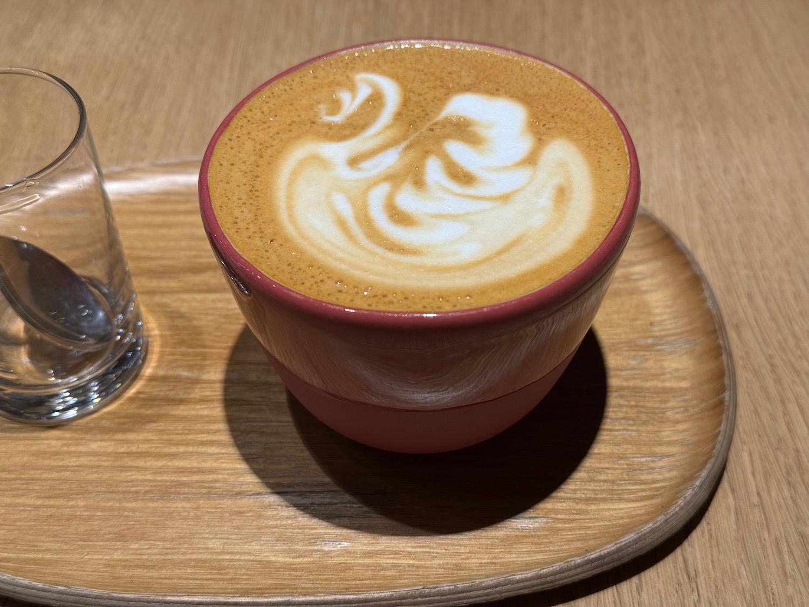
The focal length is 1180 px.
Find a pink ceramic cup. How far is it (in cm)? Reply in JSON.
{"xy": [419, 347], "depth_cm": 26.0}
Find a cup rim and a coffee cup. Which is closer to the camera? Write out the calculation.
Cup rim: pixel (444, 316), depth ≈ 25.5 cm
Coffee cup: pixel (419, 231), depth ≈ 28.5 cm
Comparison: 25.5 < 28.5
Answer: cup rim
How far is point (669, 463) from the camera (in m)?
0.307
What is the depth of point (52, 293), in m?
0.342
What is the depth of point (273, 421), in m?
0.325
